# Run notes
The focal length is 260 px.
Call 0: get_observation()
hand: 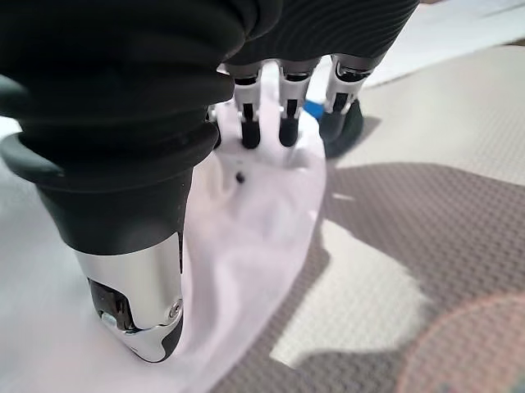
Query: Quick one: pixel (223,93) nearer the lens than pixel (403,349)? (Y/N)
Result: Y.
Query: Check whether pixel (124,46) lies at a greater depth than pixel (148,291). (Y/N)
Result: N.
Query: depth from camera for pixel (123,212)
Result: 62 millimetres.
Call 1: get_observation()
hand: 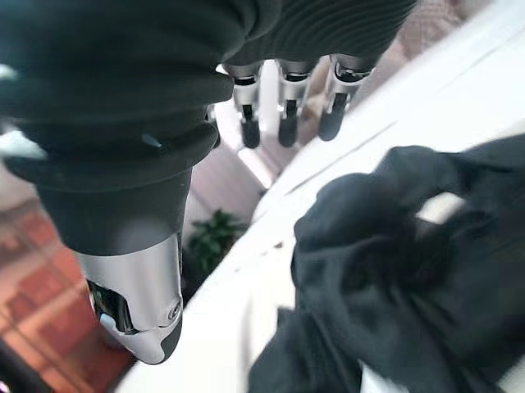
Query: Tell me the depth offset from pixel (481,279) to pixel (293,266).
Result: 72 millimetres.
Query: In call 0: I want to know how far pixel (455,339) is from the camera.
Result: 124 millimetres.
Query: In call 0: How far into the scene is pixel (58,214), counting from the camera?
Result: 61 millimetres.
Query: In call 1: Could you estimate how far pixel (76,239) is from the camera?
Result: 65 millimetres.
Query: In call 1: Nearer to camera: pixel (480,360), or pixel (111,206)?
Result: Pixel (111,206).
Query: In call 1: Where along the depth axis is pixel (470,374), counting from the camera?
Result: 125 millimetres.
